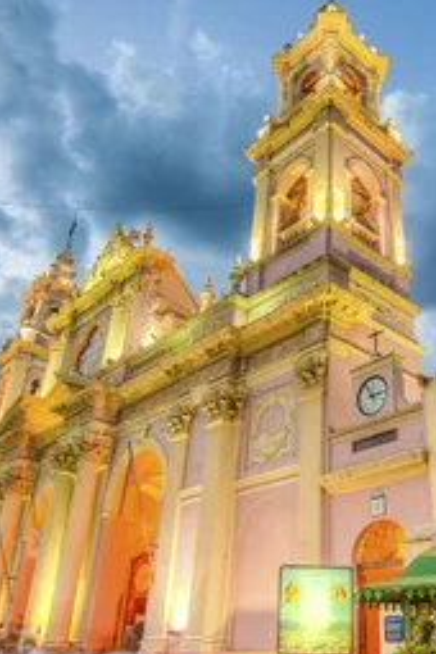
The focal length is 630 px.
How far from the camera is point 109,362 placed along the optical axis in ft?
96.5

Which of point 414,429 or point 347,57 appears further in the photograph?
point 347,57

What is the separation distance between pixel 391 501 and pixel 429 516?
1.25 metres

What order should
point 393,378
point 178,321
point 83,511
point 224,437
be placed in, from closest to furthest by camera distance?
1. point 393,378
2. point 224,437
3. point 83,511
4. point 178,321

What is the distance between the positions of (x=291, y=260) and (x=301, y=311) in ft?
12.5

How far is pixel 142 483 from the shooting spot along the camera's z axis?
84.2 feet

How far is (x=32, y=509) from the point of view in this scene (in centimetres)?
3031

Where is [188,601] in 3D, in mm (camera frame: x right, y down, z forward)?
(-767, 8062, 18559)

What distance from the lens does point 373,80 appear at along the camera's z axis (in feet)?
94.9

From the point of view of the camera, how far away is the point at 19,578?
30.1m

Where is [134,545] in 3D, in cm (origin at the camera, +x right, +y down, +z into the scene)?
(-317, 881, 2591)

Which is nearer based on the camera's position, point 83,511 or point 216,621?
point 216,621

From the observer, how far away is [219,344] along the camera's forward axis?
2123 cm

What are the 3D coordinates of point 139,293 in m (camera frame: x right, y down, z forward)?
(-3.37, -1.45, 30.31)

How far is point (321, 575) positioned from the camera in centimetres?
1087

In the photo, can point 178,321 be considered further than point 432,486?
Yes

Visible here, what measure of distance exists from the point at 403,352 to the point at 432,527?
26.7 feet

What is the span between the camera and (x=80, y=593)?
24.2 m

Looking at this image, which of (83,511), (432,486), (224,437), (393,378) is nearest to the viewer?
(432,486)

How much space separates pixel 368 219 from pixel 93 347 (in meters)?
16.1

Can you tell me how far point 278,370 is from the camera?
64.4 ft

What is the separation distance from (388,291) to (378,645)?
1132 centimetres

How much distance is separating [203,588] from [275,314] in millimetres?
8224
